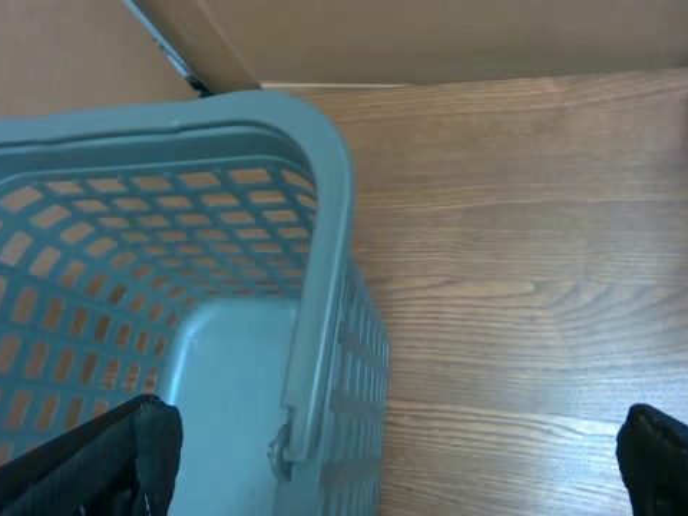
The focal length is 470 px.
Q: Tell me the gap between the fingertips and the grey basket near (132, 227).
Options: 69.1 centimetres | 33.6 centimetres
A: 33.6 centimetres
